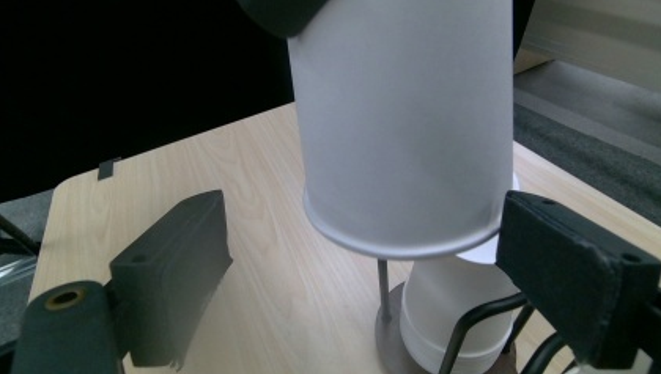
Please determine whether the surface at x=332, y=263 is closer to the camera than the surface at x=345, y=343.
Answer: No
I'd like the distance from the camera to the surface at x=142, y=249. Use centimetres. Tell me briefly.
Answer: In camera coordinates, the surface at x=142, y=249 has a depth of 6.3cm.
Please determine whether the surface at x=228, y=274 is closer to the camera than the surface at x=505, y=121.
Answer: No
